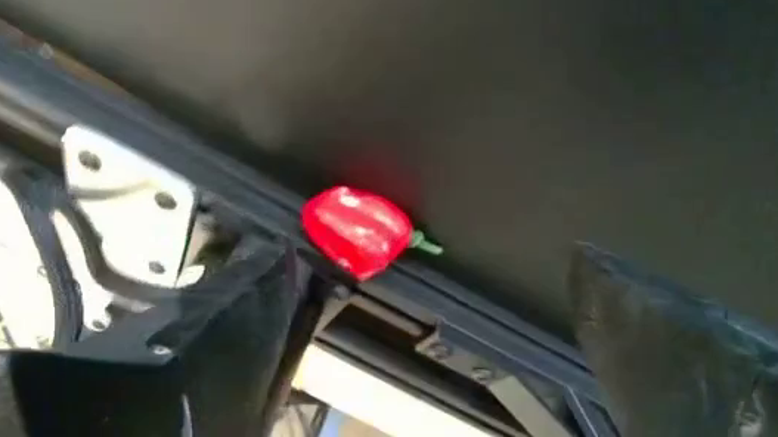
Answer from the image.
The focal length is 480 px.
Q1. How far does the hand need to go straight ahead to be even with the red pepper at (359, 228) (cm)?
A1. 6.6 cm

Q2. How far sideways must you move the gripper to be aligned with the red pepper at (359, 228) (cm)?
A2. 1.7 cm left

